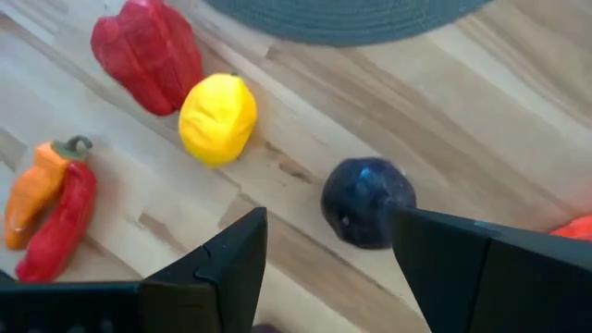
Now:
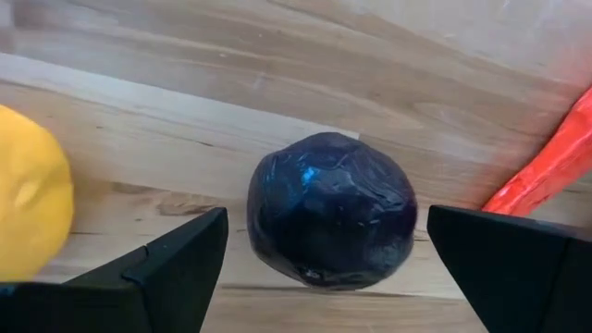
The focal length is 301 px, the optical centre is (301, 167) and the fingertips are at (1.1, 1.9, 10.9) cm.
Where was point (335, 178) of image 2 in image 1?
[376, 178]
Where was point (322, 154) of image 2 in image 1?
[375, 165]
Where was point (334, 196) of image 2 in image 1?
[372, 187]
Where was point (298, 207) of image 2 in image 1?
[352, 186]
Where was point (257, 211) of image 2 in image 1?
[331, 184]
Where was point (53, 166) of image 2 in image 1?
[252, 120]
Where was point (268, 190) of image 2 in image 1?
[341, 173]
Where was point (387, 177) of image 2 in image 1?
[402, 188]
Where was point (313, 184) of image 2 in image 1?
[365, 177]
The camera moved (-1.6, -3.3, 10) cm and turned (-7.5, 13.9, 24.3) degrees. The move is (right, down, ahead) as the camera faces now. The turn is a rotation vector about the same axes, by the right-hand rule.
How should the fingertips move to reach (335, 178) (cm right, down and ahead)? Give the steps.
In image 1: (376, 178)
Lens distortion: small
Without the rotation = (376, 178) rotated by (7.5, -13.9, -24.3) degrees = (294, 124)
Disparity in y = 124 - 178 = -54 px
Pixels from centre = 124 - 167 = -43 px
Depth = (focal length · move down - pixels from centre · move ahead) / disparity = (301 · (-3.3) - (-43) · 10) / (-54) = (-993.3 - (-430)) / (-54) = -563.3 / (-54) = 10.4 cm
Right of the camera = (x - centre x) · depth / focal length = (335 - 301) · 10.4 / 301 = 1.2 cm
Down from the camera = (y - centre y) · depth / focal length = (178 - 167) · 10.4 / 301 = 0.4 cm
Offset = (right, down, depth) - fingertips = (1.2, 0.4, 10.4) - (1.1, 1.9, 10.9) = (0.1, -1.5, -0.5) cm
Between the fingers? maybe
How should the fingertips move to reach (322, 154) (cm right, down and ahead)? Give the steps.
In image 1: (375, 165)
Lens distortion: small
Without the rotation = (375, 165) rotated by (7.5, -13.9, -24.3) degrees = (288, 112)
Disparity in y = 112 - 154 = -42 px
Pixels from centre = 112 - 167 = -55 px
Depth = (focal length · move down - pixels from centre · move ahead) / disparity = (301 · (-3.3) - (-55) · 10) / (-42) = (-993.3 - (-550)) / (-42) = -443.3 / (-42) = 10.6 cm
Right of the camera = (x - centre x) · depth / focal length = (322 - 301) · 10.6 / 301 = 0.7 cm
Down from the camera = (y - centre y) · depth / focal length = (154 - 167) · 10.6 / 301 = -0.5 cm
Offset = (right, down, depth) - fingertips = (0.7, -0.5, 10.6) - (1.1, 1.9, 10.9) = (-0.4, -2.4, -0.3) cm
Between the fingers? no
